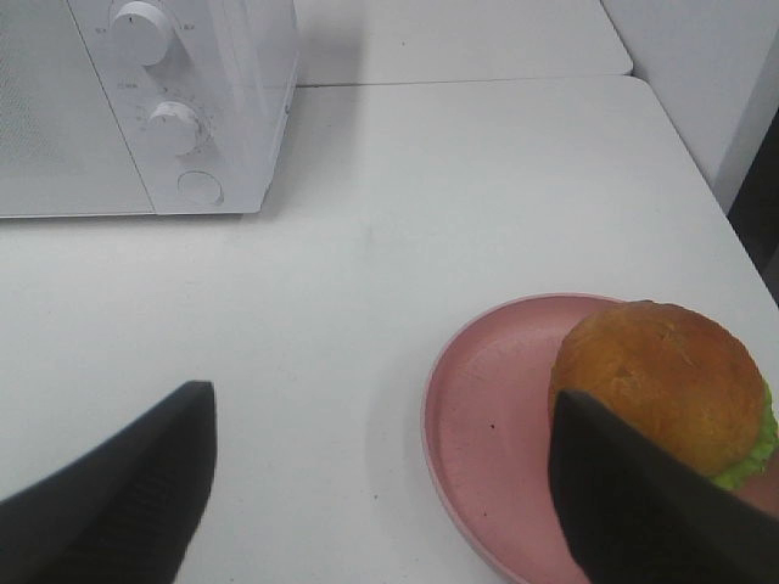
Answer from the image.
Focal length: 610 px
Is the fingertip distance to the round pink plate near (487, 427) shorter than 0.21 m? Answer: No
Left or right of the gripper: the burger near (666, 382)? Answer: right
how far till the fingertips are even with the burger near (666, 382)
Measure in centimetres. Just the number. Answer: 15.0
